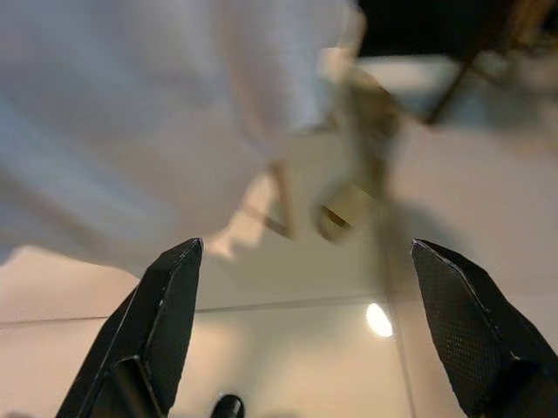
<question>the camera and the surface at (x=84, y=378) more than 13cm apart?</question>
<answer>Nope</answer>
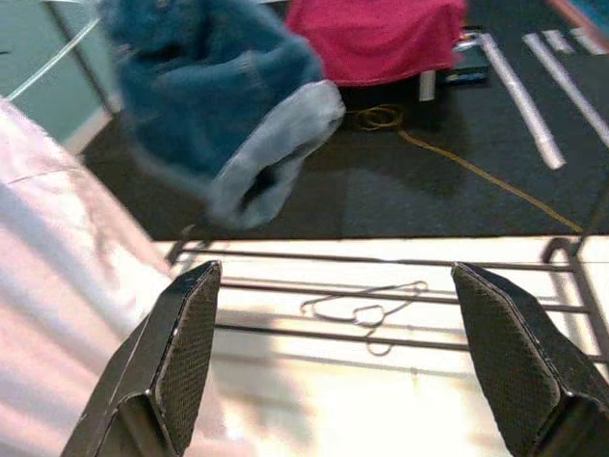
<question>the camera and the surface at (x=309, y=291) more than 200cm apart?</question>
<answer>Nope</answer>
